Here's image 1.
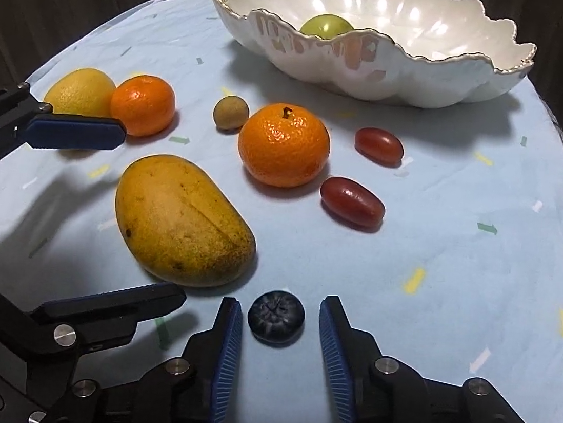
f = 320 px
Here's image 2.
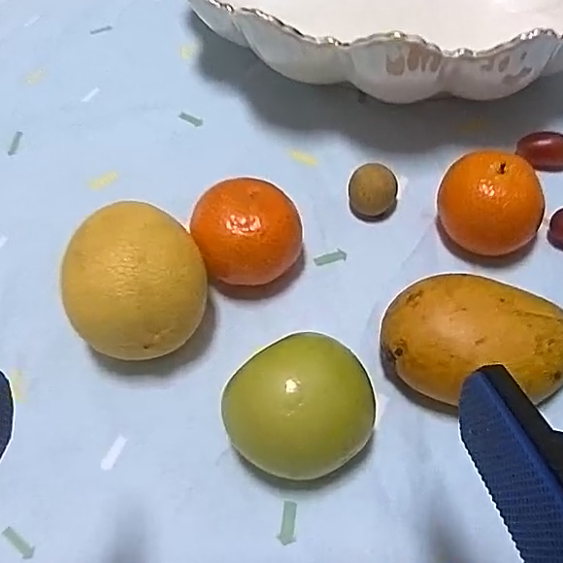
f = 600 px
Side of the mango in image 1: left.
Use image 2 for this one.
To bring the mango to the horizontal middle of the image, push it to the left.
